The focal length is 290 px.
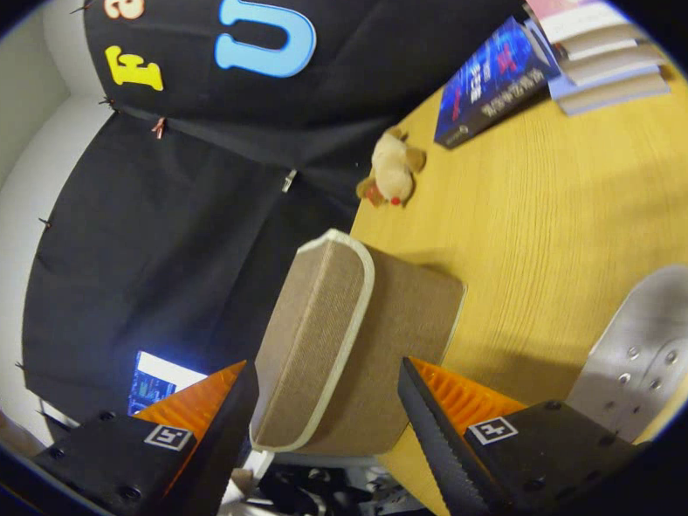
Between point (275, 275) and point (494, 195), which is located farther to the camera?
point (275, 275)

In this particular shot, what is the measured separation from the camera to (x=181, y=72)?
0.718 m

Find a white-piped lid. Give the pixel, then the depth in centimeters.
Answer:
[313,336], 24.0 centimeters

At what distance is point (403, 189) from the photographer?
20.57 inches

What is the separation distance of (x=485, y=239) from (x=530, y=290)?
10.5 centimetres

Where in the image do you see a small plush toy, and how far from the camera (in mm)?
(392,170), 538 mm

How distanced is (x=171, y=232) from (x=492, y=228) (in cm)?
115.5

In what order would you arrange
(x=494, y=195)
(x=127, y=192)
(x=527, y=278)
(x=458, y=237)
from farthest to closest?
(x=127, y=192) → (x=458, y=237) → (x=494, y=195) → (x=527, y=278)

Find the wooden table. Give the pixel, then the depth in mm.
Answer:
[549, 214], 225 mm

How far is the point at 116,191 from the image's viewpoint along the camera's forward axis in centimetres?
97.5

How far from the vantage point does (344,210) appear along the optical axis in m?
1.214

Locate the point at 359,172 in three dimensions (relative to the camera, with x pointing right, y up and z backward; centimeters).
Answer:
(6.5, 40.2, -112.6)

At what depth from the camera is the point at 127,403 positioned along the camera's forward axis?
32.80 inches

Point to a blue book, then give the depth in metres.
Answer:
[492,83], 0.269 metres

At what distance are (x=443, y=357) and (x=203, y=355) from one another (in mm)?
1020

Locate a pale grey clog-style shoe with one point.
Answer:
(645, 346)

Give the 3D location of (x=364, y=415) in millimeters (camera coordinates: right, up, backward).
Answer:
(24, -190, -259)

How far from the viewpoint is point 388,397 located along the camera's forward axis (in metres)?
0.269

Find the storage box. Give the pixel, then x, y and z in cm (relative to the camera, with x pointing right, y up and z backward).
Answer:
(401, 319), at (5.7, -6.9, -27.4)

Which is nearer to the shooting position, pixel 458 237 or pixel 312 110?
pixel 458 237

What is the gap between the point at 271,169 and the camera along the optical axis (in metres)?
1.190

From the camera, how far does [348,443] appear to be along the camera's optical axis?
0.253 m

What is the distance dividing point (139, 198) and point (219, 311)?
2.248 feet
